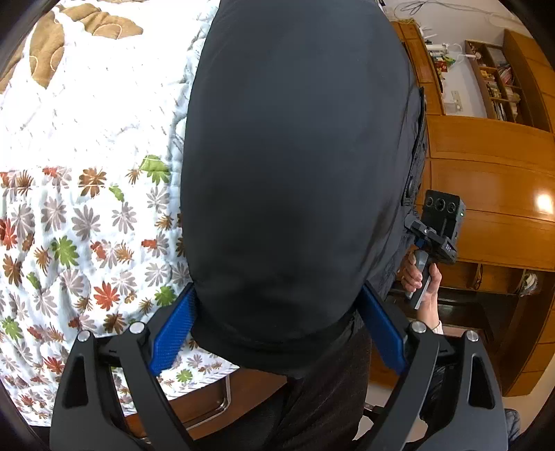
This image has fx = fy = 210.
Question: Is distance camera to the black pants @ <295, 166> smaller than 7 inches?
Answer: yes

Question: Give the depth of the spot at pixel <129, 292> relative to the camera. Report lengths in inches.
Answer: 3.6 inches

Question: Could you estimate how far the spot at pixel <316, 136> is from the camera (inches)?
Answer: 2.8 inches

